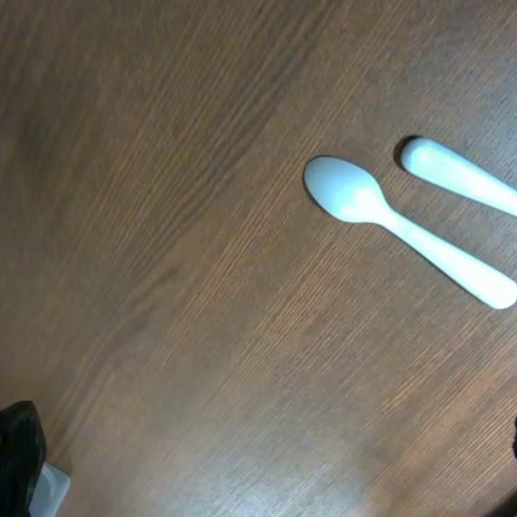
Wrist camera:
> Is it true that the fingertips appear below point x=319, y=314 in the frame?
yes
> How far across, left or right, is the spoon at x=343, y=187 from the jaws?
right by 1.8 inches
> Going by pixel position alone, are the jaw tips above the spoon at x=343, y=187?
no
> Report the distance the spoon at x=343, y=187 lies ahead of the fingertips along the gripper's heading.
roughly 8.0 inches
